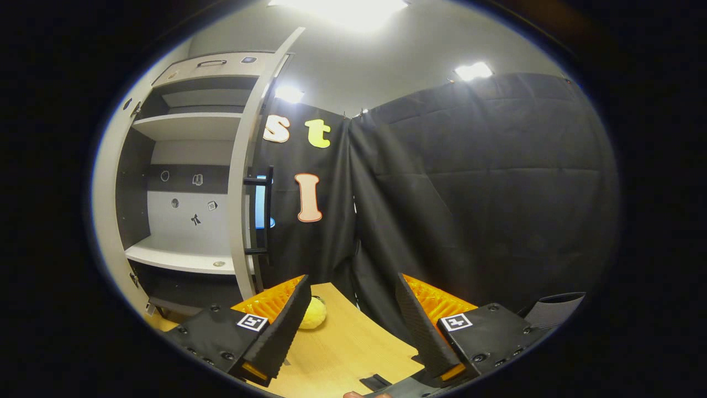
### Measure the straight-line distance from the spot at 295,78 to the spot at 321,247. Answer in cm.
About 253.4cm

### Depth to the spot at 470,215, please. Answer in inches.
About 26.1in

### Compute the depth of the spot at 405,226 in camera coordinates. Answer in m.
About 0.942m

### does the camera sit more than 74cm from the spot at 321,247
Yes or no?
Yes

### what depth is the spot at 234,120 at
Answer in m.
About 0.346m

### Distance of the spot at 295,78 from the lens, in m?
About 1.813m

